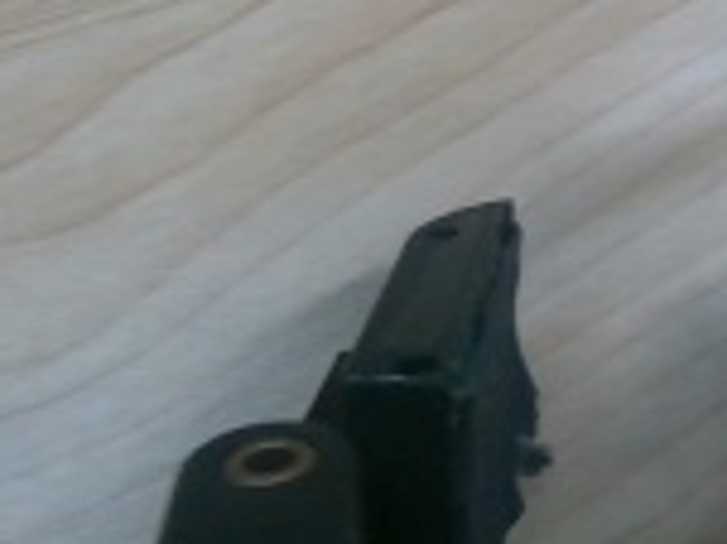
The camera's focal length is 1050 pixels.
Is the spot at (x=64, y=16) less than 56 mm out from the lens? (Y/N)
N
Give me the range from the camera to the spot at (x=64, y=238). No need to be exact. Answer in a sentence.
The depth is 125 mm.
How far away from the viewer does the spot at (x=291, y=498) sit? No need to be exact. Tell me briefly.
About 69 mm.
What's the depth to the spot at (x=194, y=305)? No need to be exact. Tell me briefly.
120 mm.
Could you estimate how far the spot at (x=373, y=219) is from the camera? No need to be exact. Answer in a sentence.
That's 123 mm.
What's the camera depth reading for the spot at (x=411, y=286)? No need to be exact. Tell me briefly.
Estimated at 86 mm.
